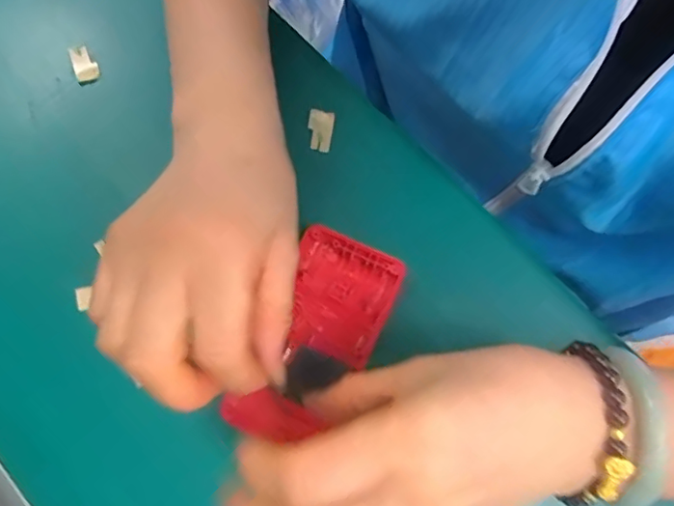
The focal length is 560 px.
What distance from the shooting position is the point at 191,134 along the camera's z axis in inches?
9.82

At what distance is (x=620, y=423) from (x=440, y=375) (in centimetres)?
6.5

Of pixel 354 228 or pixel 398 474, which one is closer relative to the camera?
pixel 398 474

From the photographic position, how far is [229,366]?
0.20m

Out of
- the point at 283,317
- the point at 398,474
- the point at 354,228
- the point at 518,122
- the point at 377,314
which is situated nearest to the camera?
the point at 398,474

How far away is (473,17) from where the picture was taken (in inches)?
10.43

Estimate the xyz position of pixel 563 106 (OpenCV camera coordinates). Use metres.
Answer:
(0.091, -0.059, 0.233)

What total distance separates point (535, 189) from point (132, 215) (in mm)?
208

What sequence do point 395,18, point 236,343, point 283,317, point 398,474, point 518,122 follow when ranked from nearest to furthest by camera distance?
point 398,474, point 236,343, point 283,317, point 518,122, point 395,18

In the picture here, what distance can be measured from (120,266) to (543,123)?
185mm

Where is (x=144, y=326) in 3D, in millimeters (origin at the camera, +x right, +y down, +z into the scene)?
(-68, 26, 196)

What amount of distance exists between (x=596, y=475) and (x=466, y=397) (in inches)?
2.44

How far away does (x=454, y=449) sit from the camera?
185 mm

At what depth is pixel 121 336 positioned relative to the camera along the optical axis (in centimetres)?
19.8

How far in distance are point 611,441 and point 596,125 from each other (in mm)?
124

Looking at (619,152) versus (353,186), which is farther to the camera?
(353,186)

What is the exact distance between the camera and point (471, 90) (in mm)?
284

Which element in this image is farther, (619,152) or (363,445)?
(619,152)

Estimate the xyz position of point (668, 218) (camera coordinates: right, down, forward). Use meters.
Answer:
(0.158, -0.016, 0.279)

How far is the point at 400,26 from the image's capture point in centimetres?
28.9

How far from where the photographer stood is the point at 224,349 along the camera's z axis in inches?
7.92

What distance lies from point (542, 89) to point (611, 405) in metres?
0.13

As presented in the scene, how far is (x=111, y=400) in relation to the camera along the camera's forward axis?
0.45 metres
